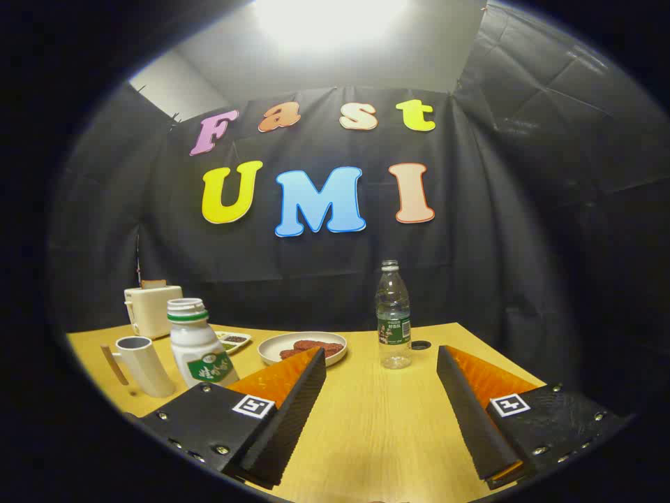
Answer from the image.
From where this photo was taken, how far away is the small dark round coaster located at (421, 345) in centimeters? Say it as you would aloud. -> forty-eight centimetres
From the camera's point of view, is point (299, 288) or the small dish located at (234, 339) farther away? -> point (299, 288)
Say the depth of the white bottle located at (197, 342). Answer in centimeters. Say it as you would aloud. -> sixteen centimetres
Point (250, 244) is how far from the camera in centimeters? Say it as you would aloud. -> eighty centimetres
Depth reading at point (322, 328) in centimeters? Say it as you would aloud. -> seventy-five centimetres
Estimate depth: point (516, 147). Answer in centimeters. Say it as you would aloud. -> fifty-eight centimetres
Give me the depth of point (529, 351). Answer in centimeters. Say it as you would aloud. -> fifty-three centimetres
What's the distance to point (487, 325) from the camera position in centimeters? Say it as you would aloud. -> sixty-seven centimetres
